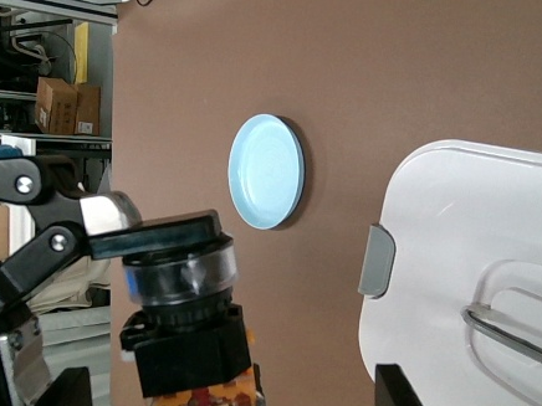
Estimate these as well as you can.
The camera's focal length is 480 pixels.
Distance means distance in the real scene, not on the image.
Operator: If I drew a straight line from the point at [325, 348] to the point at [434, 383], how long would it be? Roughly is fine.
Robot: approx 0.33 m
Operator: Let me know whether the point at [141, 70] is farther from the camera than 2 m.
Robot: No
Operator: Say the depth of the point at [147, 225]. Roughly is fine.
Robot: The depth is 0.14 m.
Operator: Give me the difference in range between the point at [325, 348] and the point at [434, 383], the first being farther. Roughly is fine.
Robot: By about 0.32 m.
